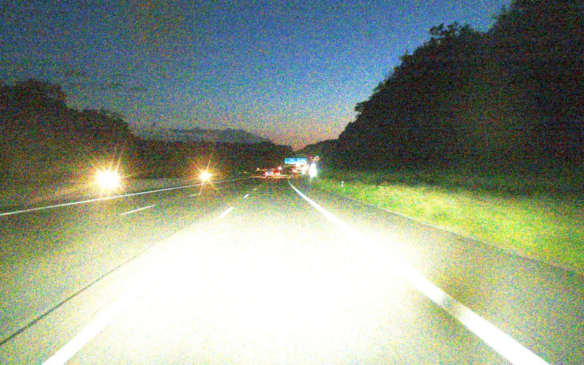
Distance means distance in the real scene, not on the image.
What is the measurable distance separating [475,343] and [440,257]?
6238 mm

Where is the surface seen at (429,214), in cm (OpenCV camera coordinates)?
(460, 102, 2122)

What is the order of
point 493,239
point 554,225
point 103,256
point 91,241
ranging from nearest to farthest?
point 103,256 → point 554,225 → point 91,241 → point 493,239

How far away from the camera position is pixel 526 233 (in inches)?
525

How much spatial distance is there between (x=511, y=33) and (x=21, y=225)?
171 ft

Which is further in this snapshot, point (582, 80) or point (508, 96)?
point (508, 96)

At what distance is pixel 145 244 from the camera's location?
13.4 metres

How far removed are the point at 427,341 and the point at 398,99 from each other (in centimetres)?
7207

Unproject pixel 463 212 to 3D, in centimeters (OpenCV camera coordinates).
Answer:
(497, 81, 1841)

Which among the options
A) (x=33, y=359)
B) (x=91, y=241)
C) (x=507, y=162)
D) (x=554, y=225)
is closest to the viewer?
(x=33, y=359)

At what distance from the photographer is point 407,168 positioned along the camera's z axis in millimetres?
46908

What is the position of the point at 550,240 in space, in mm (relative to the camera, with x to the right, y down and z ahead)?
(4972, 1066, 12230)

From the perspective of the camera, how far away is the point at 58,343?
574 cm

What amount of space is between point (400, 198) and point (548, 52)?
25944mm

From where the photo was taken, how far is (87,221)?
19.2 meters

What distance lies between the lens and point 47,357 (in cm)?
528

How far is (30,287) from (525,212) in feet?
34.3

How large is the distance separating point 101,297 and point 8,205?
20.5 meters

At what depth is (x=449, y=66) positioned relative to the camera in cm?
7314

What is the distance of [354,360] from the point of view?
5.35 metres

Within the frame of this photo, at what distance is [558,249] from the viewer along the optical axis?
11.8 metres

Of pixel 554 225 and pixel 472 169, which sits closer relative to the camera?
pixel 554 225

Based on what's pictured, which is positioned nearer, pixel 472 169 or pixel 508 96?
pixel 472 169
